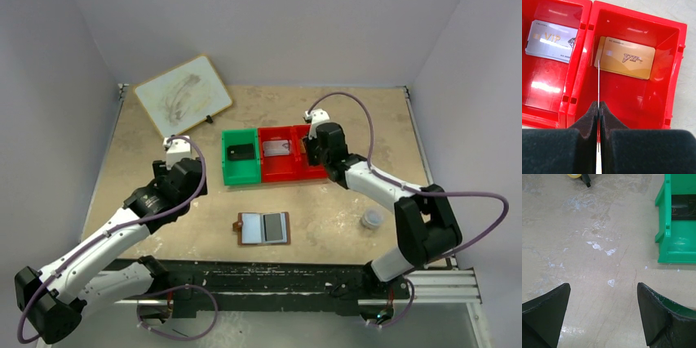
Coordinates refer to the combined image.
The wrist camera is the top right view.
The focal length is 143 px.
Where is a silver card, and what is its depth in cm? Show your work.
Position in the image: (551, 40)
Endpoints: (547, 58), (555, 24)
Size in the image = √((555 − 547)² + (58 − 24)²) = 35 px
Actual size ≈ 5.7 cm
Distance = focal length × actual size / size in the image = 143 × 5.7 / 35 = 23.3 cm
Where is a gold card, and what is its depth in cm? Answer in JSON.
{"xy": [628, 58], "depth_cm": 23.6}
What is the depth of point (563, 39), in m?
0.234
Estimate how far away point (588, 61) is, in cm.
17.5
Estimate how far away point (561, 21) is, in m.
0.226
